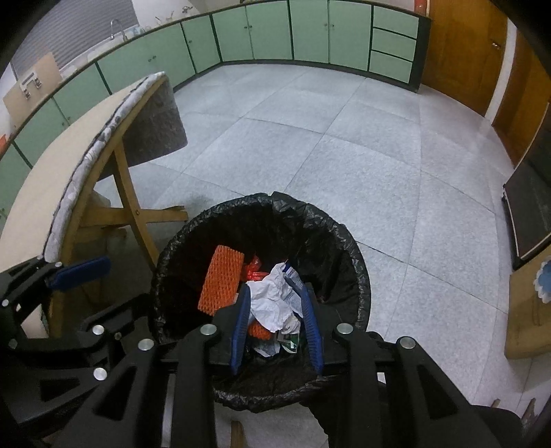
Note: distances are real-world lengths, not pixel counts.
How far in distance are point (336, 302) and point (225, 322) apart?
1.018 ft

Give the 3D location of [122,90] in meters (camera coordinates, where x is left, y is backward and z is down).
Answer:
(0.400, -0.340, -0.376)

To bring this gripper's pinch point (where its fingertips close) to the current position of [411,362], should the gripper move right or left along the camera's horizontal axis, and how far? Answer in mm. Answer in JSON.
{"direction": "right", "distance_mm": 53}

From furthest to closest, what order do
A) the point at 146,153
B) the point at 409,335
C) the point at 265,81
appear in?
the point at 265,81 → the point at 146,153 → the point at 409,335

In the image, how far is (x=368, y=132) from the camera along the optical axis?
0.94 metres

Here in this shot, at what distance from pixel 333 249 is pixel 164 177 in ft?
2.96

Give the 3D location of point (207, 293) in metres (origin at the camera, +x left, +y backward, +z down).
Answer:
(0.127, -0.368, 0.110)

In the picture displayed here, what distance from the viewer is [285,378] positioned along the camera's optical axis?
0.27m

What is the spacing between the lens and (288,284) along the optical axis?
0.42 metres

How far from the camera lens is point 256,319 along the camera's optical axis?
15.48 inches

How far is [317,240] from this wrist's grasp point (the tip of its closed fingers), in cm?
22.5

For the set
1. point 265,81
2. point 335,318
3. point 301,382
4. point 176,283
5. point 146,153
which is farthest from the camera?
point 265,81

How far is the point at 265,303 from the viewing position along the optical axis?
0.39 m

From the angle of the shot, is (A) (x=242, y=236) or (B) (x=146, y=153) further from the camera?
(B) (x=146, y=153)

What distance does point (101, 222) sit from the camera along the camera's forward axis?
0.986ft

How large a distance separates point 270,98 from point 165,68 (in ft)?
4.06

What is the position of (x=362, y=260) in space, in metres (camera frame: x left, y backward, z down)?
(-0.131, -0.299, 0.039)

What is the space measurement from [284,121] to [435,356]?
1.23 m

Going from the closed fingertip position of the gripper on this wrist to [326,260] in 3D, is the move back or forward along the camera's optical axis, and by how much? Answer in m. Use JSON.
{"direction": "forward", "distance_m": 0.223}

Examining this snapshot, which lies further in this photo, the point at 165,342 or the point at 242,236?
the point at 242,236

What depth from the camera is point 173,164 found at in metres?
0.94

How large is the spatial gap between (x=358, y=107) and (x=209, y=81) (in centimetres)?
143.6

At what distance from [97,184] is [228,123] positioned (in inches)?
37.79

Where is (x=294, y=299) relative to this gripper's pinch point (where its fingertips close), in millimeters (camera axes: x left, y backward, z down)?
(-40, -302, 101)

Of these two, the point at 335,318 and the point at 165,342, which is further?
the point at 165,342

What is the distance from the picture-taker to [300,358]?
0.36 meters

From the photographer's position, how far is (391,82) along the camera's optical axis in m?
1.30
